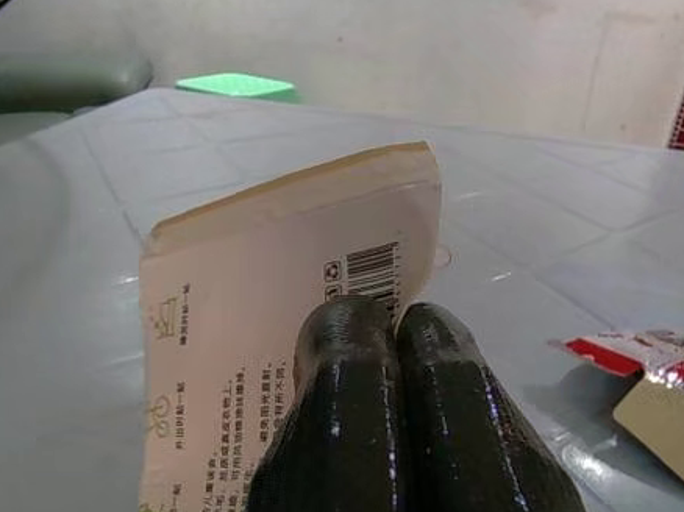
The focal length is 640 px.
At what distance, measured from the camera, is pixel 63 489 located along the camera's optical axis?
217 mm

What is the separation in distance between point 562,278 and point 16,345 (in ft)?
1.031

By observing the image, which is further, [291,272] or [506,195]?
[506,195]

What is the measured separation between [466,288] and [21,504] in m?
0.260

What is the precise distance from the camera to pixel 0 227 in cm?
41.9

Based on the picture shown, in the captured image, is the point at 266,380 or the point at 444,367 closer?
the point at 444,367

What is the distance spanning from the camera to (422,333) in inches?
3.41

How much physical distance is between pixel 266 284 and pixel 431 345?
5.6cm

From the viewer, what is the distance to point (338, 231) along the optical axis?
0.119 m

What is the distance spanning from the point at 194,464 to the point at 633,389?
20.7 centimetres

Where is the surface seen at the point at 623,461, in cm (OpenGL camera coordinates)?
(11.3, -8.3, -25.2)

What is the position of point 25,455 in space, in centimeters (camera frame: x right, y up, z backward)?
(-11.7, -7.4, -23.1)

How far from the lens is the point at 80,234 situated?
1.368 ft

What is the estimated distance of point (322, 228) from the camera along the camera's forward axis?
0.121 meters

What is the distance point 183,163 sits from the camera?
1.857 ft

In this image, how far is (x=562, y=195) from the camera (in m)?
0.559

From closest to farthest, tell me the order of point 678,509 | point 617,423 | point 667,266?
point 678,509, point 617,423, point 667,266

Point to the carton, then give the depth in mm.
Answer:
(291,250), 125 mm
